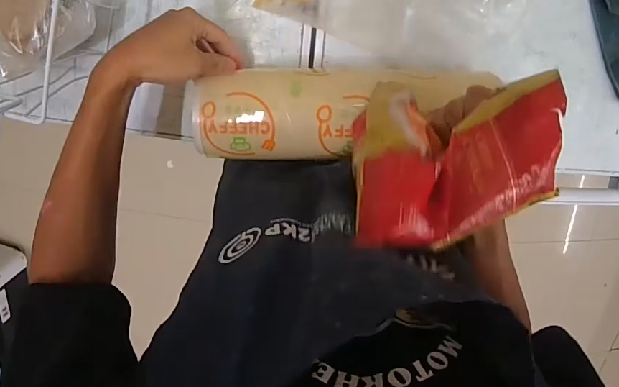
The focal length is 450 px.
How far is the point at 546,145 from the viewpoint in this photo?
291mm

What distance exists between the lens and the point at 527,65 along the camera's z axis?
0.482 metres

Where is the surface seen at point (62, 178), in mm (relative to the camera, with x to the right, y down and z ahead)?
(-207, -5, 336)

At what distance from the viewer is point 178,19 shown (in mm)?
363

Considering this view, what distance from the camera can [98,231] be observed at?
0.358 meters

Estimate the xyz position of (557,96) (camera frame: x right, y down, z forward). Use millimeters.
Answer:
(185, -62, 286)

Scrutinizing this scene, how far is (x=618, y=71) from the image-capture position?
0.468m

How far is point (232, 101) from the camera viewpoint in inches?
16.28

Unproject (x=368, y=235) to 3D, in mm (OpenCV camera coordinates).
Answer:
(34, 25, 255)

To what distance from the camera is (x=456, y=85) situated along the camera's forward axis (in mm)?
425

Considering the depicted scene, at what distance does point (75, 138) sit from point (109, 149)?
0.103ft

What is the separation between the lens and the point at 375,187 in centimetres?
28.8

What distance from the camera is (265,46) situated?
0.478 metres
